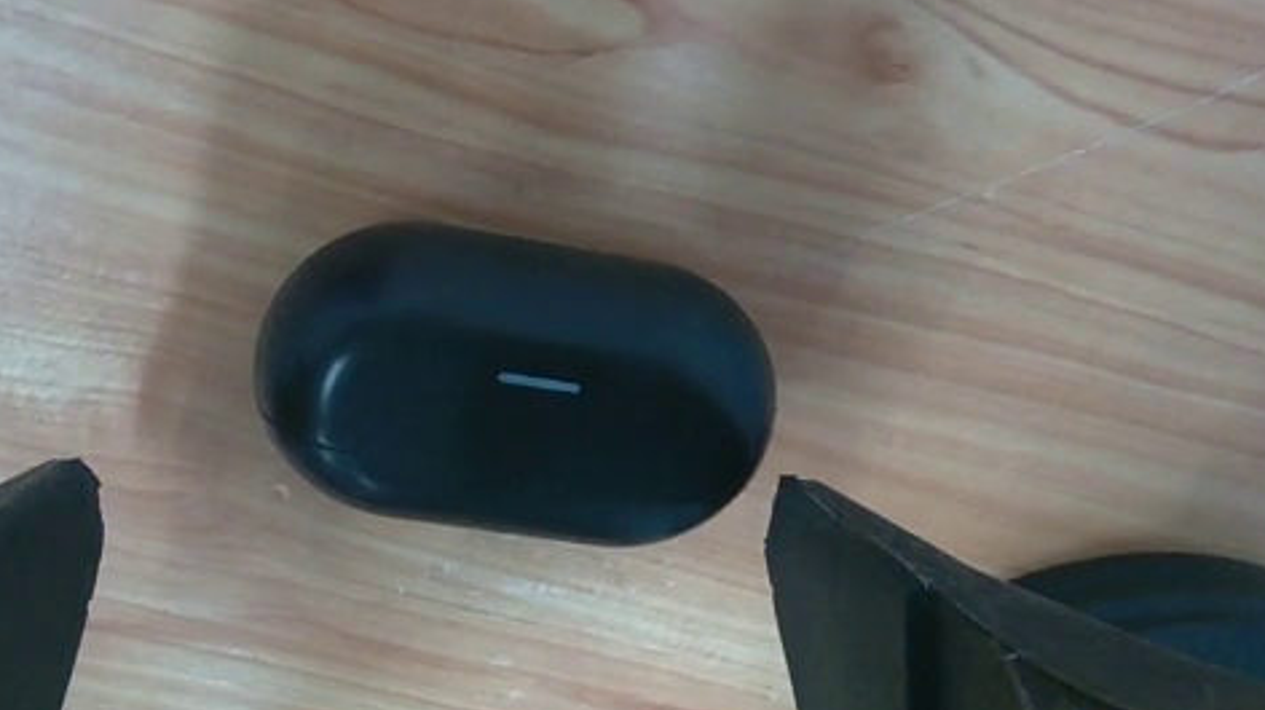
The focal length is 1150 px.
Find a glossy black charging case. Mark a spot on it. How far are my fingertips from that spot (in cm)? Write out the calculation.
Where the fingertips would meet: pixel (427, 497), depth ~ 14.9 cm
Glossy black charging case: pixel (513, 384), depth ~ 14.0 cm
Ahead = object depth - fingertip depth = 14.0 - 14.9 = -0.9 cm
Right of the fingertips ~ 1.1 cm
Down from the fingertips ~ -1.5 cm
Straight-line distance = sqrt(ahead**2 + right**2 + down**2) = sqrt((-0.9)**2 + 1.1**2 + (-1.5)**2) = 2.1 cm
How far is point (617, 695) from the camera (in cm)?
19.1
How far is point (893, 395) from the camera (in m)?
0.168
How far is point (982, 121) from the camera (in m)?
0.150
